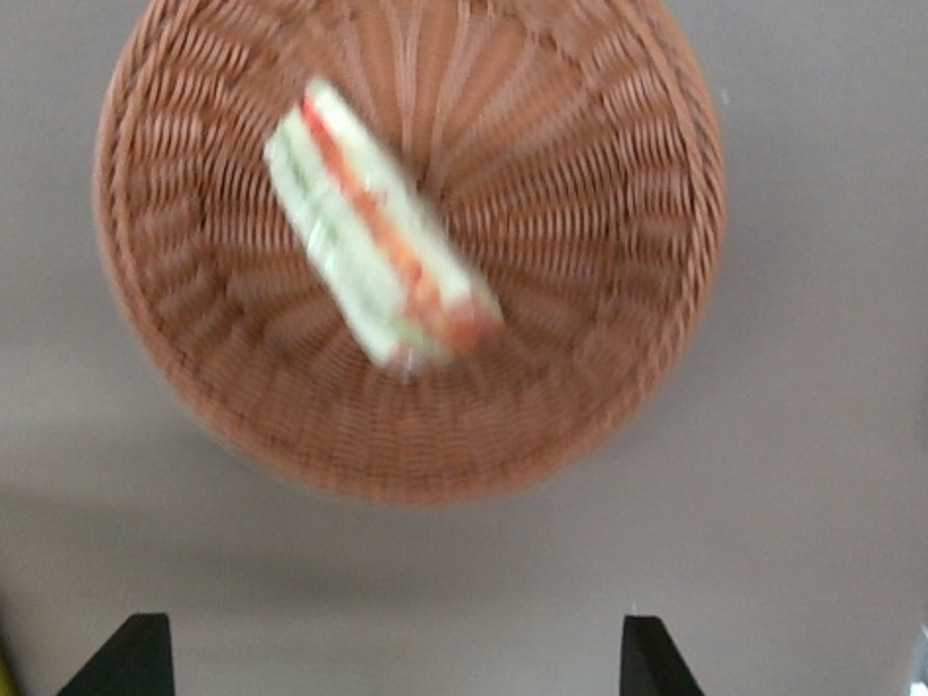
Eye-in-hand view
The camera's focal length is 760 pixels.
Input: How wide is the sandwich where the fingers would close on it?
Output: 5.5 cm
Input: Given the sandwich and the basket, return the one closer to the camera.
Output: The sandwich
